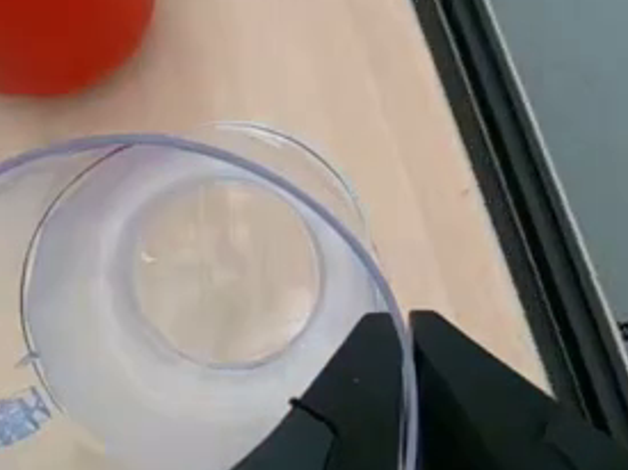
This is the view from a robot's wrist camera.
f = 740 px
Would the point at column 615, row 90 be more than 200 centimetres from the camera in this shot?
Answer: no
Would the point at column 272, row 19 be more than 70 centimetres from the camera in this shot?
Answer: no
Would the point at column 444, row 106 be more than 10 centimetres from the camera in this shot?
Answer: yes
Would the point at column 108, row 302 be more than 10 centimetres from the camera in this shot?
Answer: yes
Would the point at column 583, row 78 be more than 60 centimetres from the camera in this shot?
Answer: yes
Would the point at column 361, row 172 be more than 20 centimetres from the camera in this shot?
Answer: yes
